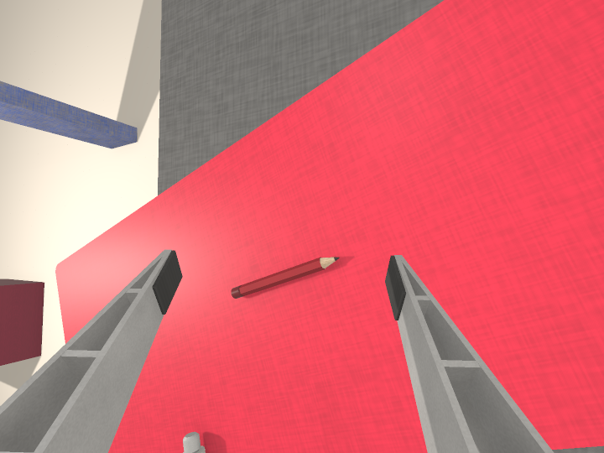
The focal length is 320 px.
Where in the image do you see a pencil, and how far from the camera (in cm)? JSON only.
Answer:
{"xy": [283, 277], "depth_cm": 24.7}

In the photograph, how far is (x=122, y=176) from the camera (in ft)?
5.38

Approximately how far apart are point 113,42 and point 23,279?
159.8 centimetres

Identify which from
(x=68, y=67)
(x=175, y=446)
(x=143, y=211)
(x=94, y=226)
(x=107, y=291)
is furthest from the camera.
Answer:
(x=68, y=67)

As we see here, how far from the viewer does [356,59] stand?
0.780ft

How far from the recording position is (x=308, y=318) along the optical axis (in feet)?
0.80

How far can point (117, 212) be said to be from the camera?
1.64 meters

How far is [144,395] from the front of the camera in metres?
0.33

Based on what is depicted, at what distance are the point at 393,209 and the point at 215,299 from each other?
176 mm

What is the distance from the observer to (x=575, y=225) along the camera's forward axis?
171 mm

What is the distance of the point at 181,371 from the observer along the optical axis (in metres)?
0.31

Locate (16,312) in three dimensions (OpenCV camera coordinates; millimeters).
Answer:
(-1627, 490, 1845)

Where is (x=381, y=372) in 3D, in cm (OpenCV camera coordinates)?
(5.3, 9.8, 21.6)

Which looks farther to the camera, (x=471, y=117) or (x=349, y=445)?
(x=349, y=445)

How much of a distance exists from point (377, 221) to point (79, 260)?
38.1cm

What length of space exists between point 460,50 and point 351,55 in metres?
0.07

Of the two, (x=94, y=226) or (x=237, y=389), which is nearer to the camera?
(x=237, y=389)

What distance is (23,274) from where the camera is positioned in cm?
211.1
